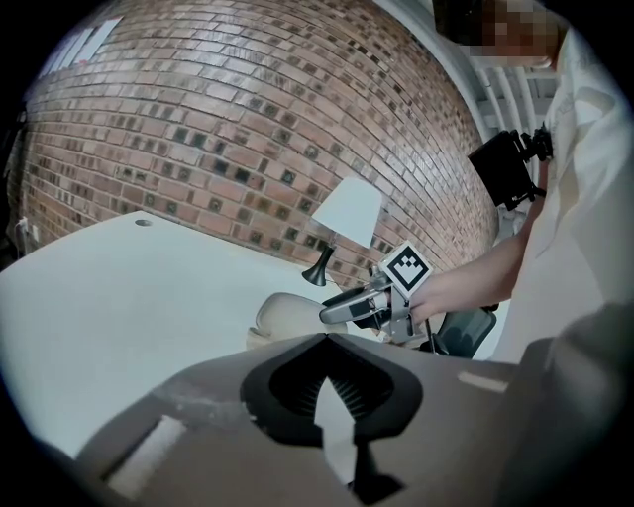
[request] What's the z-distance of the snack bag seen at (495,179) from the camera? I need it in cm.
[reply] Snack bag not visible
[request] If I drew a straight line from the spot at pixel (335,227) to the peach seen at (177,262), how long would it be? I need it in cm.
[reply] Not in view
